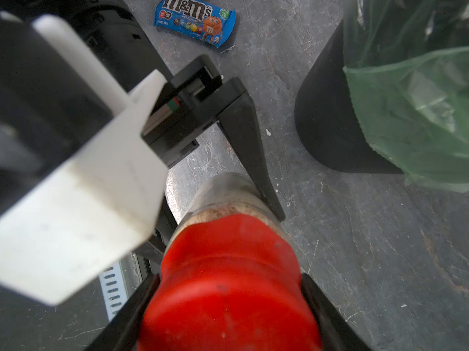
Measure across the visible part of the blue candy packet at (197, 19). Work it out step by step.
True size ≈ 12.9 cm
Opposite edges: (157, 7), (231, 31)
Size in pixels = √((231 - 157)² + (31 - 7)²) = 78 px
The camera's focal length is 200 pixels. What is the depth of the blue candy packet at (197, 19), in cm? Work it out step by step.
Depth = focal length × true size / size in pixels = 200 × 12.9 / 78 = 33.1 cm
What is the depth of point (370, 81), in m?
0.122
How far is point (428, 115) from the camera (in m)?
0.103
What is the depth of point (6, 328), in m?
0.337
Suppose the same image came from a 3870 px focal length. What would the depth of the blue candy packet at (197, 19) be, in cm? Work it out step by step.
Depth = focal length × true size / size in pixels = 3870 × 12.9 / 78 = 640.0 cm
